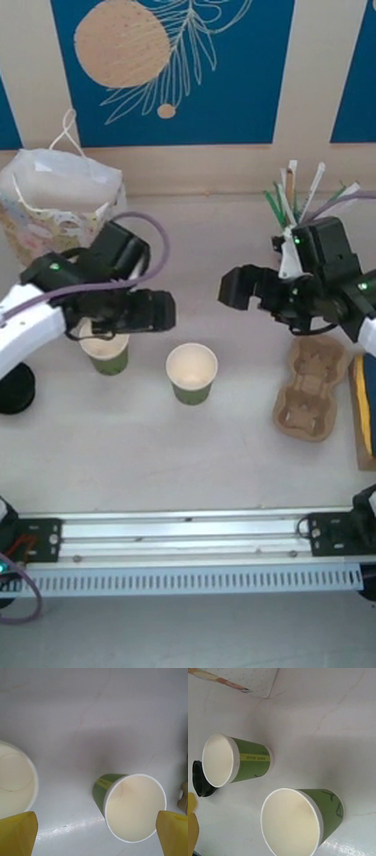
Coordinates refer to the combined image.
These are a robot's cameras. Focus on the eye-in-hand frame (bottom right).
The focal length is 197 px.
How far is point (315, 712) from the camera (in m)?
0.342
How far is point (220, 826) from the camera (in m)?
0.488
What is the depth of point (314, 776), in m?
0.337
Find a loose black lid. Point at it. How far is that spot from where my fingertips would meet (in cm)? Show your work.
Where the fingertips would meet: pixel (294, 823), depth ≈ 9.4 cm
Loose black lid: pixel (200, 779), depth ≈ 50.3 cm
Forward = object depth - fingertip depth = 50.3 - 9.4 = 40.9 cm
Right of the fingertips ≈ -23.6 cm
Down from the fingertips ≈ 3.4 cm
Distance = √(forward² + right² + down²) = √(40.9² + (-23.6)² + 3.4²) = 47.3 cm
